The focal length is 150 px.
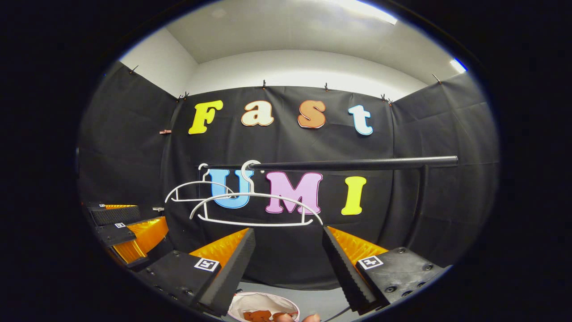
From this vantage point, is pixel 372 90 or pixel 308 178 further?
pixel 372 90

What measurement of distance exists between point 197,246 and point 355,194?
1.270 meters

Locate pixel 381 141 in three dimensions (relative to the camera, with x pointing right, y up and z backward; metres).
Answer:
(0.748, 0.204, -0.947)

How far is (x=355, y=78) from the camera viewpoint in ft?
4.004

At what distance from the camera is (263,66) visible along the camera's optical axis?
47.76 inches

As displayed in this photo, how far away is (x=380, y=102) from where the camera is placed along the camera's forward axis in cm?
105.6

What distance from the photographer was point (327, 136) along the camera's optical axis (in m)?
0.944

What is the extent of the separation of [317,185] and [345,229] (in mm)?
410

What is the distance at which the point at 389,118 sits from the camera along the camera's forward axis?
1.006 metres

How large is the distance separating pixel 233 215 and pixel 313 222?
51.9cm

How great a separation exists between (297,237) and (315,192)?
36.6 centimetres

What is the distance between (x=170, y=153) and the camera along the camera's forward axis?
34.28 inches

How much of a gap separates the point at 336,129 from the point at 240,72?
47.43 inches

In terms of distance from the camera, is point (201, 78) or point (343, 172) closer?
point (343, 172)

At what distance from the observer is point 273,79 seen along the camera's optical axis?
1162 mm

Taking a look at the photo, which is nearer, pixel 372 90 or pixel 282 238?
pixel 282 238

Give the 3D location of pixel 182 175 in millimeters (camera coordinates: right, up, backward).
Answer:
(-799, -93, -872)

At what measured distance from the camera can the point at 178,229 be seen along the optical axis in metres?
0.793

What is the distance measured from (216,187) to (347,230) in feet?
3.102

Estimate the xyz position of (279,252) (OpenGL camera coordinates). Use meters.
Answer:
(-0.057, -0.677, -0.813)

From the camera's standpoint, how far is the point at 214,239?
808 mm
